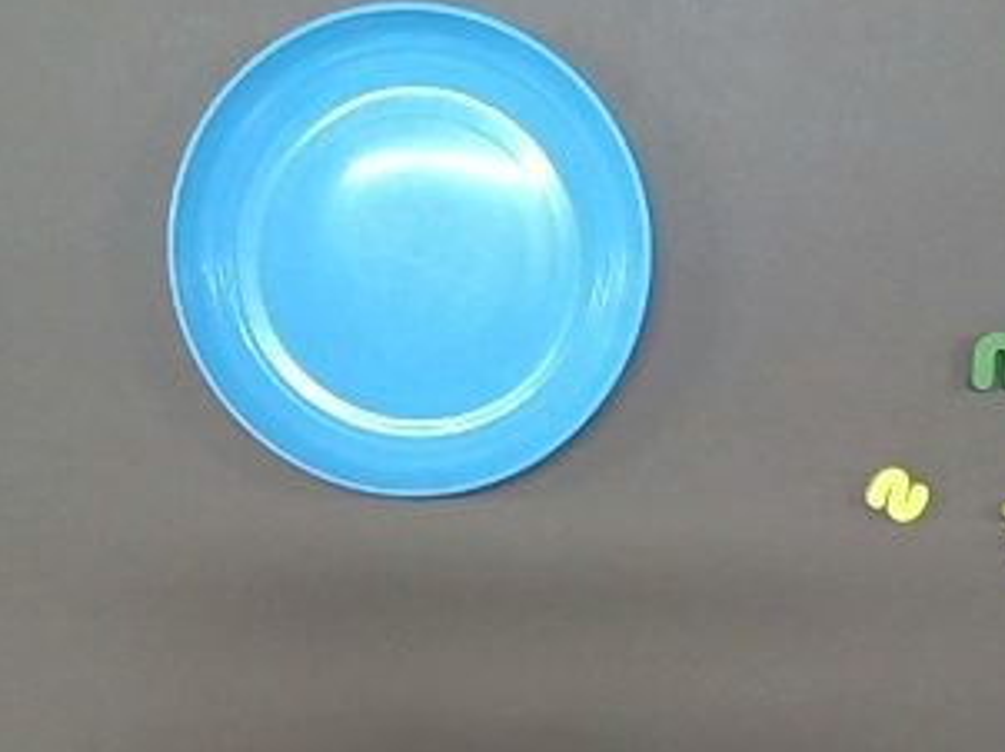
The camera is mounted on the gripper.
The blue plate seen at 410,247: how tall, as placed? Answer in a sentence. The blue plate seen at 410,247 stands 19 millimetres high.
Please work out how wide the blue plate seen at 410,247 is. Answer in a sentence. The blue plate seen at 410,247 is approximately 197 millimetres in width.
